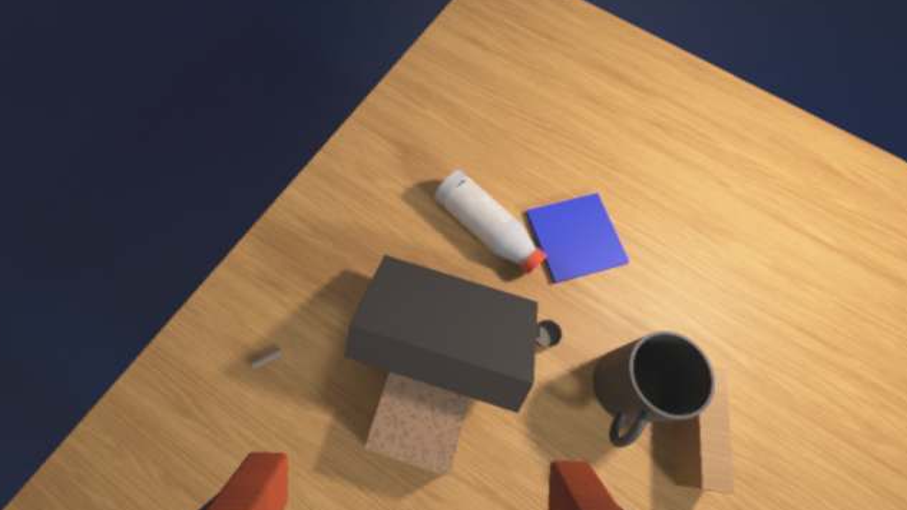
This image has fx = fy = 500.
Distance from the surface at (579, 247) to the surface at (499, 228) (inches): 4.4 inches
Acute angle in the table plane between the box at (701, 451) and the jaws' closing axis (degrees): 82 deg
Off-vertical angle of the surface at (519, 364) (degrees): 58 deg
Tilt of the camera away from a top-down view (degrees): 22 deg
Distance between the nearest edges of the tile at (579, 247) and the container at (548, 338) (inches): 1.9 inches
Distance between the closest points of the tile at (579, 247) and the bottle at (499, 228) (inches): 0.4 inches
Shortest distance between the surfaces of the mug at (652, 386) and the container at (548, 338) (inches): 1.9 inches
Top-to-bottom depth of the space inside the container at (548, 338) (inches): 0.5 inches
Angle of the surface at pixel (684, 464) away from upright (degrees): 0 deg
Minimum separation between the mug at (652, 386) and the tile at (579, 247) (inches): 3.6 inches
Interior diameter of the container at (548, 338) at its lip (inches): 1.2 inches
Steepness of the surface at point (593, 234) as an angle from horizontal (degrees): 0 deg
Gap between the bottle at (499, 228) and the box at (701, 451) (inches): 7.4 inches
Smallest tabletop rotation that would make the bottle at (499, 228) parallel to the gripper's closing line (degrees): 43 deg
